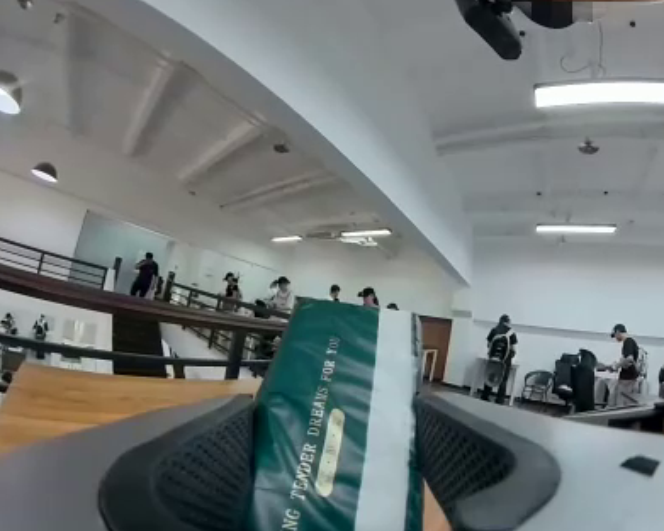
Query: What's the depth to pixel x=459, y=270 (meters)?
Result: roughly 4.03 m
Query: What's the depth to pixel x=126, y=380 (meters)?
Result: roughly 0.63 m
Query: What's the depth to pixel x=503, y=367 (meters)?
Result: roughly 3.52 m
